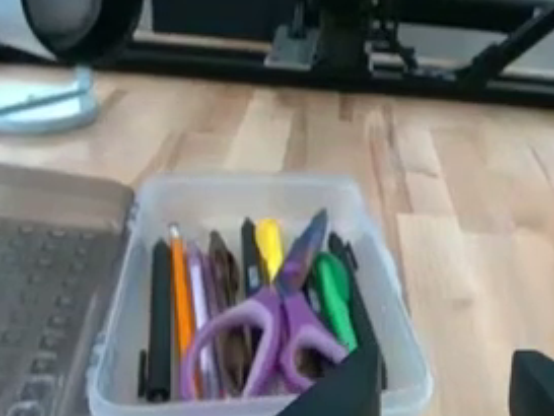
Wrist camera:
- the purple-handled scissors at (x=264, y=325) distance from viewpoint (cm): 31
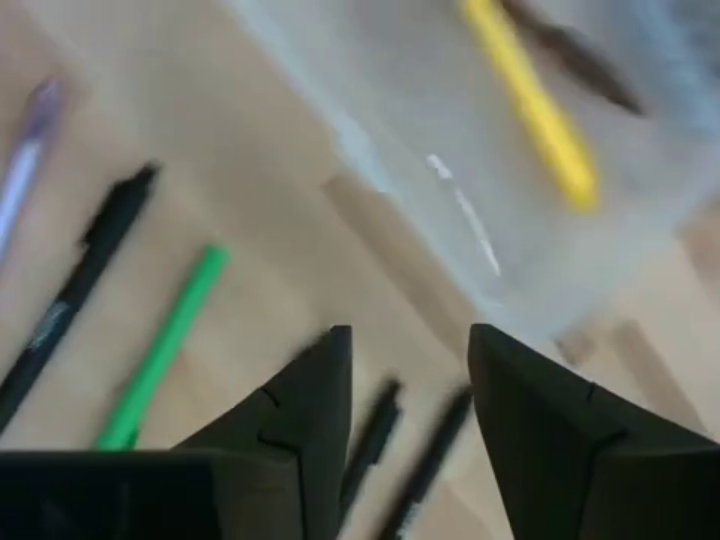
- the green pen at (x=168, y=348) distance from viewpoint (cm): 20
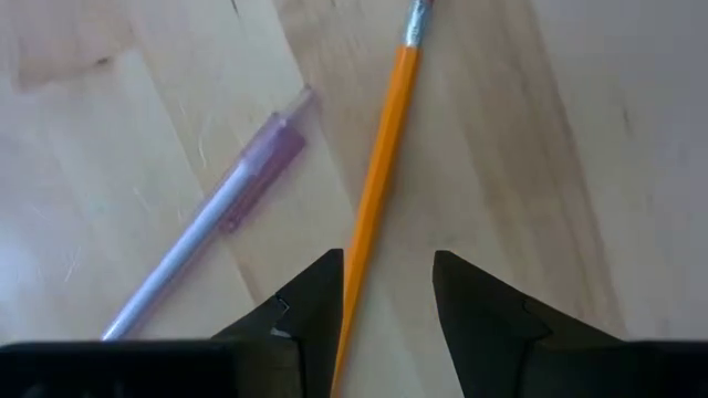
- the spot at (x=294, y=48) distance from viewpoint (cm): 14
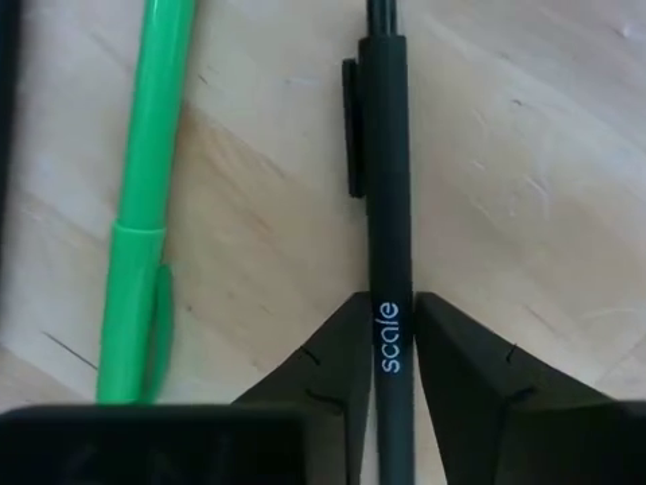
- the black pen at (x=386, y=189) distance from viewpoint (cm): 9
